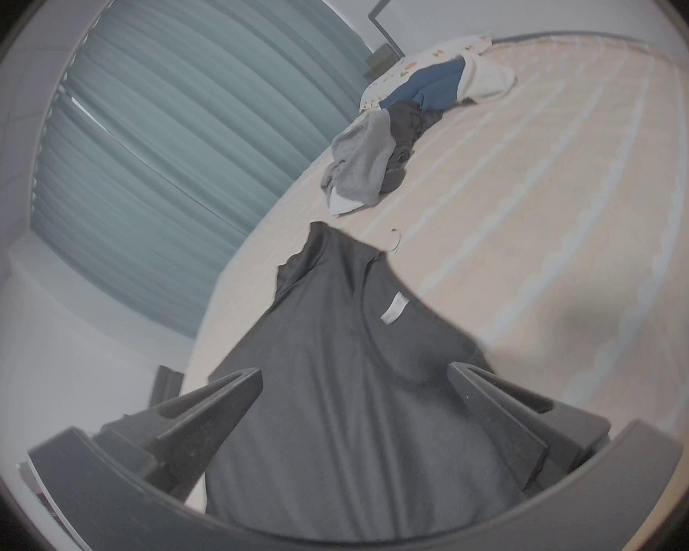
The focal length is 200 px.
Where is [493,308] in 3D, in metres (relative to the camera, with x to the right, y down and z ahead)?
(0.121, 0.027, 0.141)

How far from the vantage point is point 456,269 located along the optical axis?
7.18 inches

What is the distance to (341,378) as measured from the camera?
207 millimetres

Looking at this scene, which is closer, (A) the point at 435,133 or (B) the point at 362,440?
(B) the point at 362,440

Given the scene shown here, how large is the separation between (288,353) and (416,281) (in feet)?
0.706

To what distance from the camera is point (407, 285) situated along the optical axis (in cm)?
21.5

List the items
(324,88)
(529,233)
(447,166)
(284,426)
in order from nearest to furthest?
(529,233) < (284,426) < (447,166) < (324,88)

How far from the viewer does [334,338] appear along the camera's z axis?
0.245 m

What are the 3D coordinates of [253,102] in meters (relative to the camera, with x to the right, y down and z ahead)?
(-0.616, -1.139, 1.018)

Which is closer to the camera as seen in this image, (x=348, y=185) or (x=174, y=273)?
(x=348, y=185)

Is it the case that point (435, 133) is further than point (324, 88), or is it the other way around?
point (324, 88)

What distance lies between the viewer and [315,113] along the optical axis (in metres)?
1.170

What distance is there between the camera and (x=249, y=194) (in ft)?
4.569

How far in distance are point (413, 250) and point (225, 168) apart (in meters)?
1.563

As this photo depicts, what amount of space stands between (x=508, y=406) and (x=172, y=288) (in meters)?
2.418

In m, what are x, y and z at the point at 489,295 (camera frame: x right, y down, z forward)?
(0.121, 0.018, 0.147)

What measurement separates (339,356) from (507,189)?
0.879ft

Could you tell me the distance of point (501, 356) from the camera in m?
0.119

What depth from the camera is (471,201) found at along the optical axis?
203 mm

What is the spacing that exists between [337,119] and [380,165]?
1.318 meters

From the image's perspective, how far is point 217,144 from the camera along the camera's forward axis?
44.01 inches

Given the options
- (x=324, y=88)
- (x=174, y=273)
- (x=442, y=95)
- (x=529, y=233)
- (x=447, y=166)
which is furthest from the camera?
(x=174, y=273)

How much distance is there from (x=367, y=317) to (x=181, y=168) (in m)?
1.727
